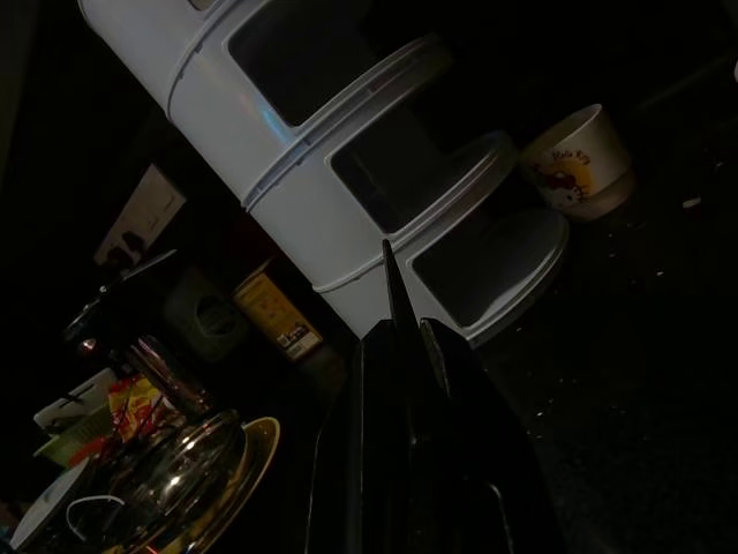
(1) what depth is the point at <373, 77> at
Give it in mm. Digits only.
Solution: 357
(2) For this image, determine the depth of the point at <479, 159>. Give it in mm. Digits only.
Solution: 404
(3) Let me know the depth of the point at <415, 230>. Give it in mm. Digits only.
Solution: 375
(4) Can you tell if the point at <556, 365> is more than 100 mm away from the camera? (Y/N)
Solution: Y.
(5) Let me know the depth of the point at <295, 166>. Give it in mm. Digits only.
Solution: 372
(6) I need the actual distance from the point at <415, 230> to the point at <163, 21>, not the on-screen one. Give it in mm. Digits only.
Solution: 245
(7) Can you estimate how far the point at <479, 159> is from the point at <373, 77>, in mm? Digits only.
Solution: 115
